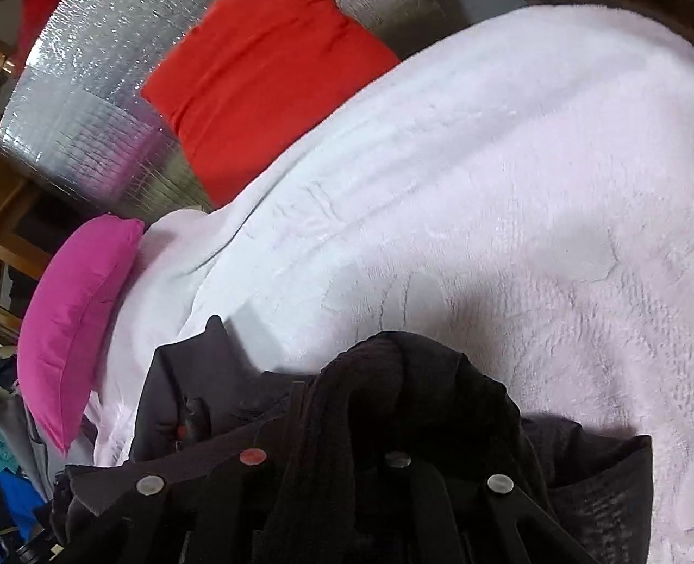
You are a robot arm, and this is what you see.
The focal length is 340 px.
Give me the depth of the spot at pixel (431, 142). Answer: About 25.0 cm from the camera.
How far away from the viewer does the spot at pixel (320, 148) sit? Answer: Estimated at 36.9 cm.
From the camera, how far is the spot at pixel (45, 353)? Answer: It's about 33.1 cm away.
Give the 3D distance separating the spot at pixel (329, 418) and the spot at pixel (45, 353). Answer: ~50.3 cm
Give me the depth of the spot at pixel (540, 180). Answer: Around 17.1 cm.
From the camera, how far is the spot at pixel (387, 510)? Answer: It's roughly 6.5 cm from the lens.
